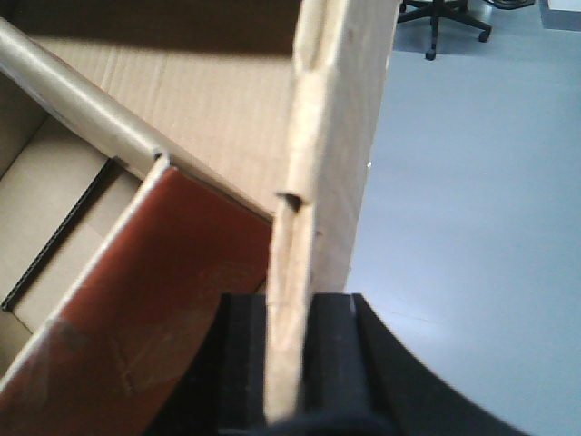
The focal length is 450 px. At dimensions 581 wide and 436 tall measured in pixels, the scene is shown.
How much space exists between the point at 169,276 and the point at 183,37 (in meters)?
0.204

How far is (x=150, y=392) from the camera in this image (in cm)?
19.8

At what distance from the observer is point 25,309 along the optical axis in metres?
0.311

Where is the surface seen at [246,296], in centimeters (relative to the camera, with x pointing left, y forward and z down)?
(1.0, 10.5, 2.2)

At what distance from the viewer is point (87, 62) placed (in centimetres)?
32.4

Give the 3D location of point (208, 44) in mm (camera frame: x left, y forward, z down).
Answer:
(56, 305, -108)

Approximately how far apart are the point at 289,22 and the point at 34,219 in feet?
0.740

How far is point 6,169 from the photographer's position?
13.49 inches

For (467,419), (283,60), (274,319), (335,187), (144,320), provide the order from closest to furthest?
1. (467,419)
2. (274,319)
3. (335,187)
4. (144,320)
5. (283,60)

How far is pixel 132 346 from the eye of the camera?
6.74 inches

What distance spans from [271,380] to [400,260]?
112.1 centimetres

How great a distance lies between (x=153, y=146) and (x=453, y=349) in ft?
3.471

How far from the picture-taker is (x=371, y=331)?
9.2 centimetres

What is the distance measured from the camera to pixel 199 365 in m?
0.088

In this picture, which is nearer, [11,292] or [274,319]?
[274,319]

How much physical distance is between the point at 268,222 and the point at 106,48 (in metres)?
0.210

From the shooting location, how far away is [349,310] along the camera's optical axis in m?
0.101

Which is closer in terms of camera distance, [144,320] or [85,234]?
[144,320]

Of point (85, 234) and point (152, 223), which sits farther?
point (85, 234)

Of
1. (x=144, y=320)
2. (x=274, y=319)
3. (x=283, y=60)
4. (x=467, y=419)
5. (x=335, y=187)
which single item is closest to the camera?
(x=467, y=419)

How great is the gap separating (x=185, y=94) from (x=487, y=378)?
3.557ft

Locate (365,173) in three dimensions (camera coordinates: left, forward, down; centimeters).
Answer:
(-3.7, 22.5, -1.6)

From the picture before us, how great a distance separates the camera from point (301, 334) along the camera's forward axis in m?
0.091
